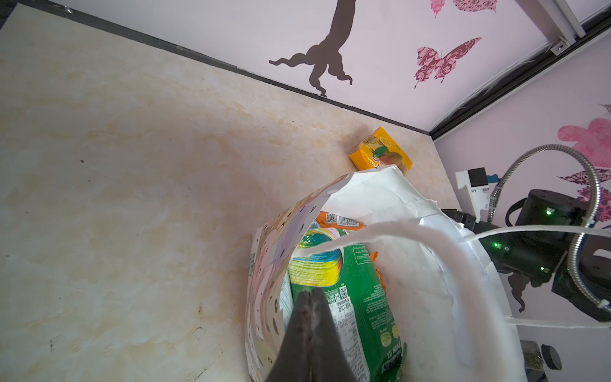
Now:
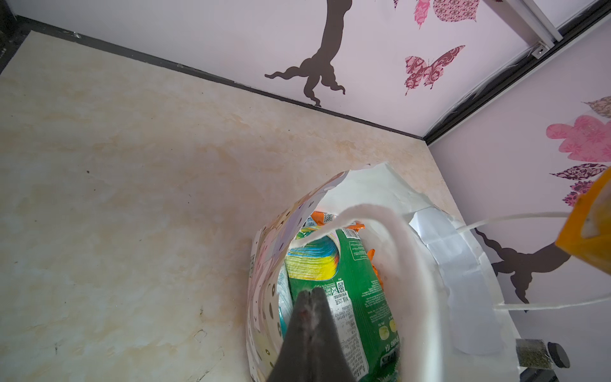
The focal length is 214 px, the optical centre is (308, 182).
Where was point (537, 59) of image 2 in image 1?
[556, 56]
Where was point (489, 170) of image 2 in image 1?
[495, 170]
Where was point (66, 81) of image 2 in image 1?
[58, 61]
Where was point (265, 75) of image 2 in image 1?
[270, 62]
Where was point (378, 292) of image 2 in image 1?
[381, 297]
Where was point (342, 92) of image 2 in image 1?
[349, 82]
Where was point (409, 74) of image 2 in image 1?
[419, 66]
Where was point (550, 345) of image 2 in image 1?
[544, 347]
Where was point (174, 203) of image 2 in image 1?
[173, 197]
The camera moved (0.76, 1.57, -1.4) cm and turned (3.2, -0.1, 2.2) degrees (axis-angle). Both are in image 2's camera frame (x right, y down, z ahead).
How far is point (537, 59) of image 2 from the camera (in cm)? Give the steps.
In image 1: (556, 56)
Lens distortion: small, but non-square pixels can throw off triangulation
Depth by eye ≈ 64.6 cm
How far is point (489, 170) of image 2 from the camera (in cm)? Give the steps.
In image 1: (495, 170)
Lens distortion: small
Corrected for the turn = (495, 170) rotated by (-3.2, 0.1, -2.2) degrees = (495, 175)
Shift in x = 495 − 489 = 6 px, too small to triangulate
Depth by eye ≈ 74.5 cm
